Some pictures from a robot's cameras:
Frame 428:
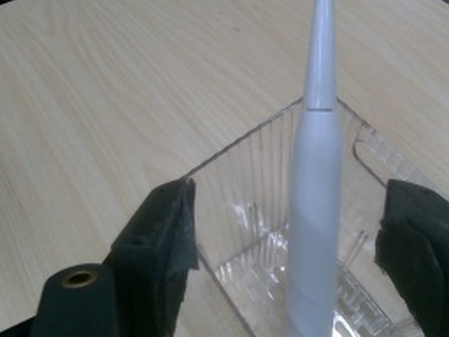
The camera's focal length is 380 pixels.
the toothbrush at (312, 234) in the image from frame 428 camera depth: 161mm.
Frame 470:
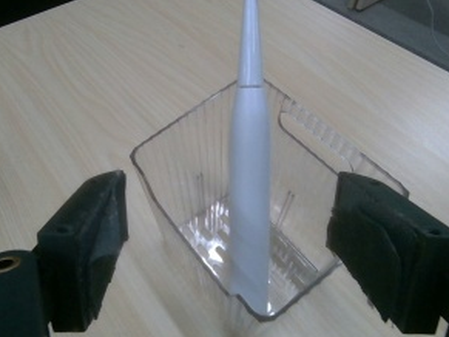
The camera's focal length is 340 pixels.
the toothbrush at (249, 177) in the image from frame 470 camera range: 189mm.
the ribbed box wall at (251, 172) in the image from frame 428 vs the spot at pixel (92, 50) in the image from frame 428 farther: The spot at pixel (92, 50) in the image from frame 428.
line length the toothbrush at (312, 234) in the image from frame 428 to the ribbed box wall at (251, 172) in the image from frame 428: 50mm.
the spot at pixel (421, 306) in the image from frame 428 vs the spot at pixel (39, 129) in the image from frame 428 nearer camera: The spot at pixel (421, 306) in the image from frame 428.
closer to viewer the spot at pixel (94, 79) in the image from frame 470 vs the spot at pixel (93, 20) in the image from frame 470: The spot at pixel (94, 79) in the image from frame 470.
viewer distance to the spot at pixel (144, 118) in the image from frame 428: 332mm.
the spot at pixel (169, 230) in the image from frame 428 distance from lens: 77mm.
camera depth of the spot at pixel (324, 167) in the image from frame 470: 193mm.
